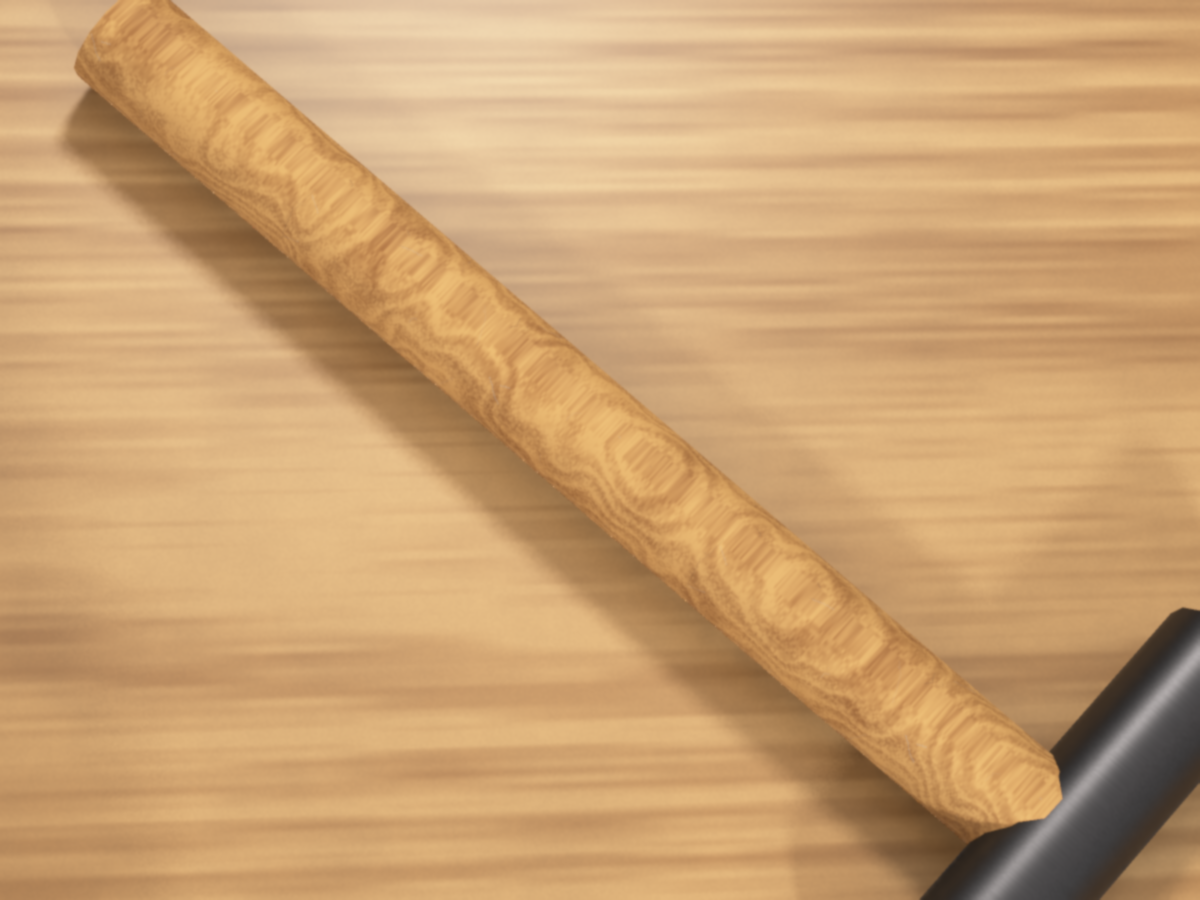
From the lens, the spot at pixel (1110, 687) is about 81.8 centimetres away.
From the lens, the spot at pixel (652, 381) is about 84.9 centimetres away.
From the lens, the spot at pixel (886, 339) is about 86.0 centimetres away.
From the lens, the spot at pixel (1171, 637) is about 81.9 centimetres away.
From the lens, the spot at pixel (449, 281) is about 82.4 centimetres away.
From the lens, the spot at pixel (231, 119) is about 83.1 centimetres away.
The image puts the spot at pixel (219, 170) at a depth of 83.4 centimetres.
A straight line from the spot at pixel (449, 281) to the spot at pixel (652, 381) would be 5.3 centimetres long.
